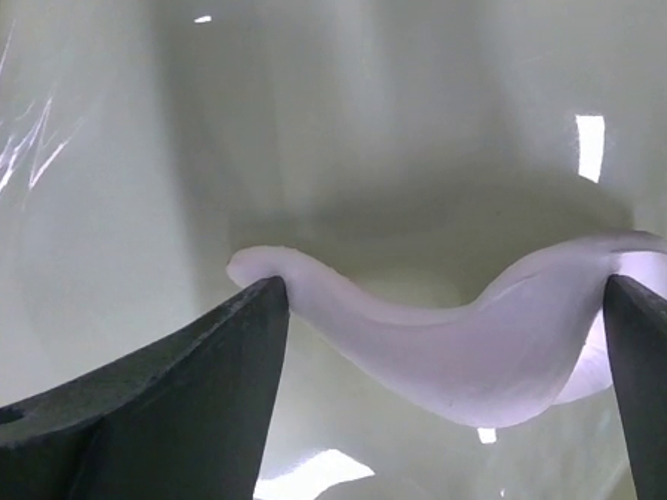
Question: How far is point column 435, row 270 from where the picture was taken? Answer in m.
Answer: 0.161

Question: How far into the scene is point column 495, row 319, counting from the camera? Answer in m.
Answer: 0.136

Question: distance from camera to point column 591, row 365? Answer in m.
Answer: 0.148

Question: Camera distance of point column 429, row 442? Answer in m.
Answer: 0.185

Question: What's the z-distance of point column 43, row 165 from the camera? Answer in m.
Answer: 0.150

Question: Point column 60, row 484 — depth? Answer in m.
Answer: 0.069

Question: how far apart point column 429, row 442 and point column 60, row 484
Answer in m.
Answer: 0.131

